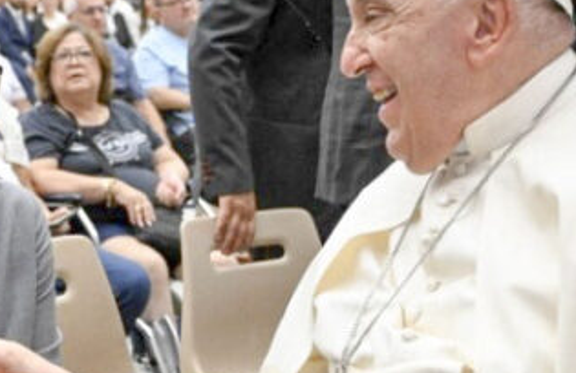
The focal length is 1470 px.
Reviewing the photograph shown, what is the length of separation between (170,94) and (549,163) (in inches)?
253

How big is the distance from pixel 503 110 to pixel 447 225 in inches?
5.4

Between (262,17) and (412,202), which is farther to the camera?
(262,17)

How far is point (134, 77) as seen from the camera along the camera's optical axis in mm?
7200

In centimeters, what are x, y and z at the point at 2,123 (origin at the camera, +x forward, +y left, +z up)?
(520, 100, 22)

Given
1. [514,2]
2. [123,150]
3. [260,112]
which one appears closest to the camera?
[514,2]

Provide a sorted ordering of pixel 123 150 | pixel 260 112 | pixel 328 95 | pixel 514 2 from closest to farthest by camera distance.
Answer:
pixel 514 2 → pixel 328 95 → pixel 260 112 → pixel 123 150

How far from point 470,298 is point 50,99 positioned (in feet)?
14.5

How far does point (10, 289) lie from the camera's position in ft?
6.81

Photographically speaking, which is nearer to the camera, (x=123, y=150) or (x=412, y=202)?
(x=412, y=202)

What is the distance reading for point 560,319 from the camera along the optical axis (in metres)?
1.36

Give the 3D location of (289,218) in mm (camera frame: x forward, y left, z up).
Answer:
(3398, -4, -74)

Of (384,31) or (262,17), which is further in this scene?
(262,17)

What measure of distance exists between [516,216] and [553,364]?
172 millimetres

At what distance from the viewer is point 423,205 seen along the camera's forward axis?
162 centimetres

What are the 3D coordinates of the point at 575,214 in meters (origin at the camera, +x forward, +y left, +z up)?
(1.40, -0.27, -0.03)

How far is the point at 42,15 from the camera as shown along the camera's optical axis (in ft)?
50.5

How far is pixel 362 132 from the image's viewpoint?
2.97 m

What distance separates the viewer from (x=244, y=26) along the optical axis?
3608 millimetres

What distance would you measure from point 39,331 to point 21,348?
1.65 ft

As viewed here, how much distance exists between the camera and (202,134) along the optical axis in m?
3.51

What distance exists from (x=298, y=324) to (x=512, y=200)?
0.32 meters

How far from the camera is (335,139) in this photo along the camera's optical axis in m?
3.01
